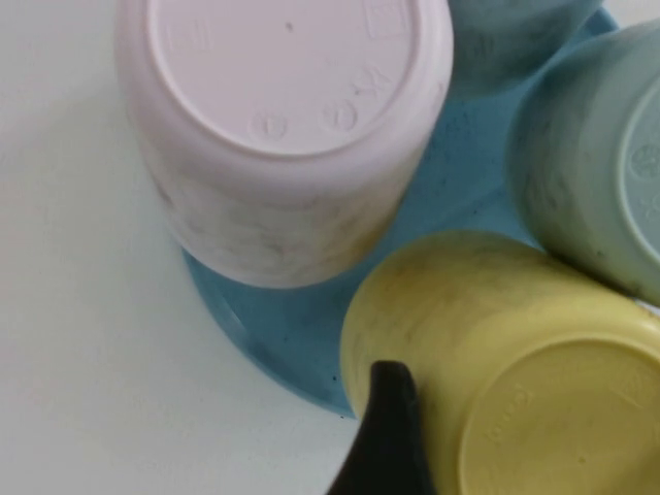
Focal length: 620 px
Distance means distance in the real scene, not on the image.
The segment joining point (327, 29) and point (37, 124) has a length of 197 millimetres.
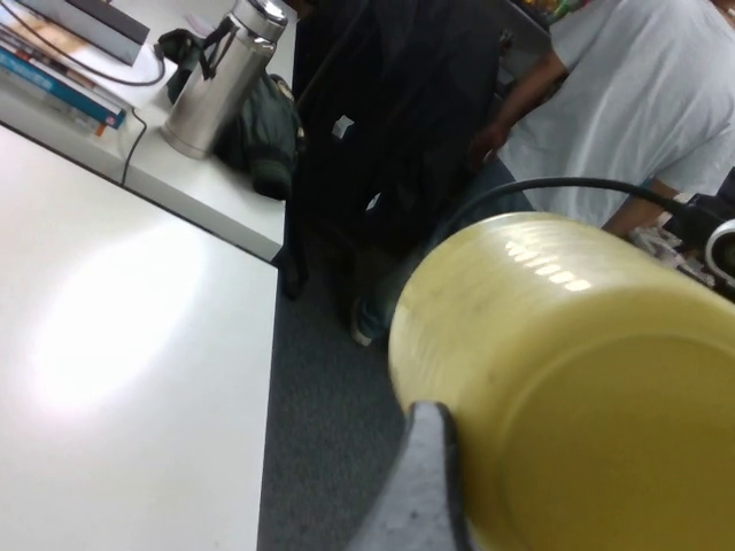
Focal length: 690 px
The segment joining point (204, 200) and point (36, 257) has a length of 300 millimetres.
